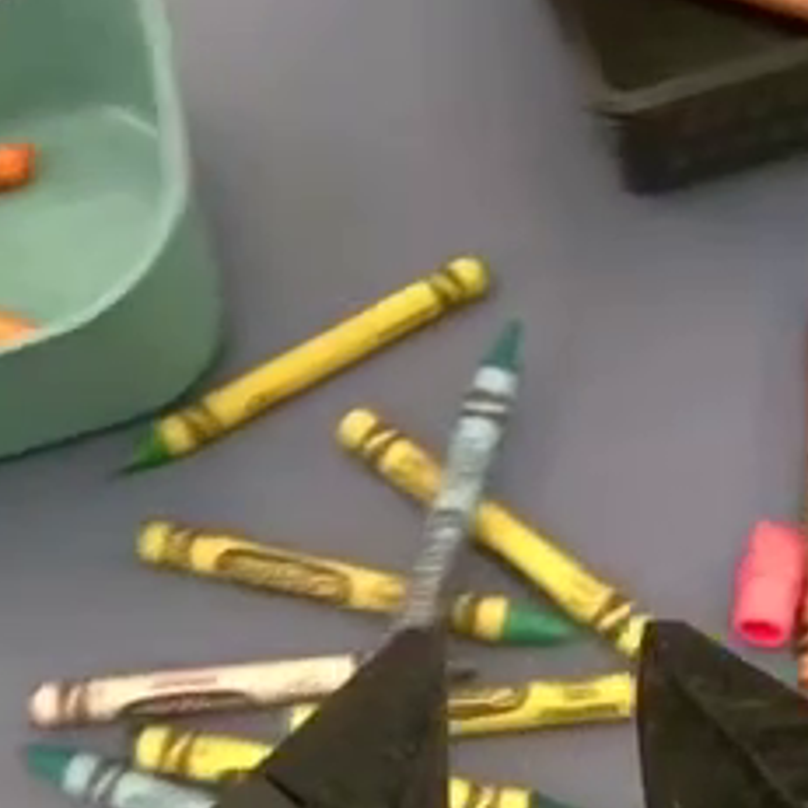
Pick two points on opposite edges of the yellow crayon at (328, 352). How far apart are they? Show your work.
Physical size ≈ 8.6 cm
Opposite edges: (133, 458), (484, 269)
Size in the image = √((484 - 133)² + (458 - 269)²) = 399 px
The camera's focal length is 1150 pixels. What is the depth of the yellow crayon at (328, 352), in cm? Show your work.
Distance from the camera = focal length · physical size / size in the image = 1150 · 8.6 / 399 = 24.8 cm
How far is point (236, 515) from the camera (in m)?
0.244
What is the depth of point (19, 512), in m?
0.250
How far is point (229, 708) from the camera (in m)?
0.228
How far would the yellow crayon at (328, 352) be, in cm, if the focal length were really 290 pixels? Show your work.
Distance from the camera = focal length · physical size / size in the image = 290 · 8.6 / 399 = 6.3 cm
